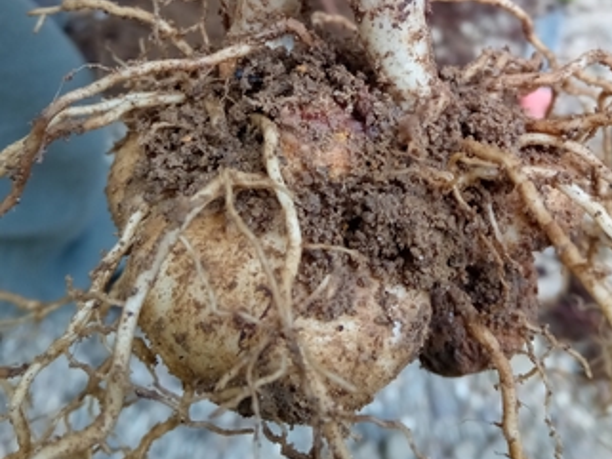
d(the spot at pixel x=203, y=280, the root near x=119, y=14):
7 centimeters.
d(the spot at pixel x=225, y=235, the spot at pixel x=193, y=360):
3 centimeters.
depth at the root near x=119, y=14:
27 centimeters.
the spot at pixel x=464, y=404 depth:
40 centimeters.
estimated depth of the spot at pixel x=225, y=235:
25 centimeters.
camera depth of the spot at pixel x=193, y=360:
25 centimeters.
